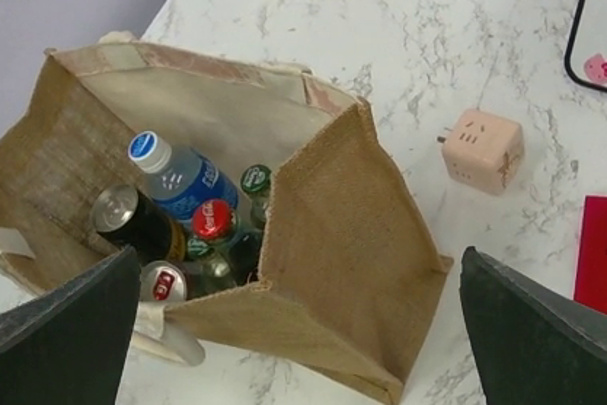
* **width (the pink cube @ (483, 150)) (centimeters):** 7
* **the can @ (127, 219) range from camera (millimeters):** 521
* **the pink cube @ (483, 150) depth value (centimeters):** 52
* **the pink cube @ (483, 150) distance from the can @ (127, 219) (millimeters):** 333
